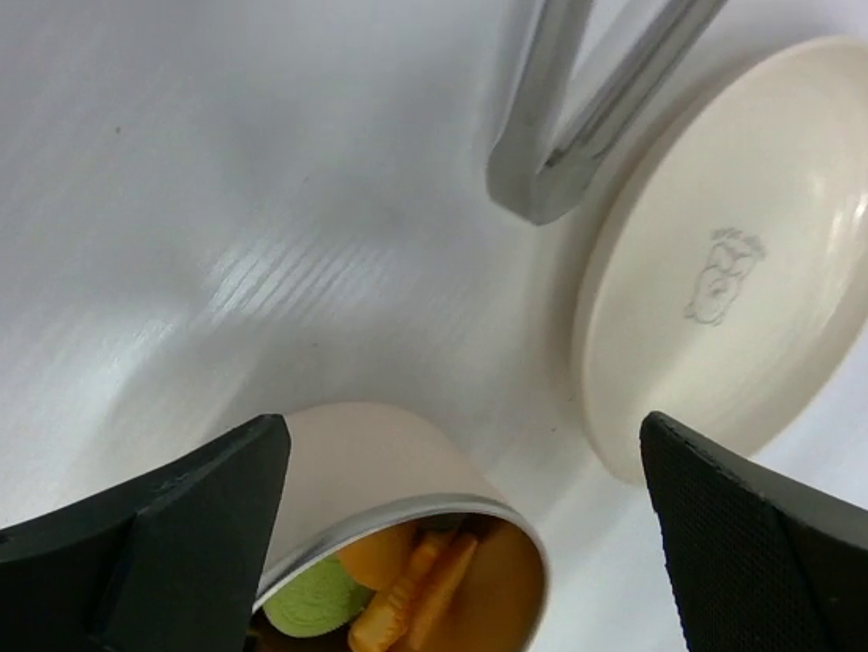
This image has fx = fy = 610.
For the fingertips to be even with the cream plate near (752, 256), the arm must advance 5.2 inches.
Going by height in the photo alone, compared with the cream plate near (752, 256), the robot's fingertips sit lower.
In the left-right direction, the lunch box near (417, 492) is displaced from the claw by 0.4 inches to the left.
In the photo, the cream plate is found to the right of the gripper.
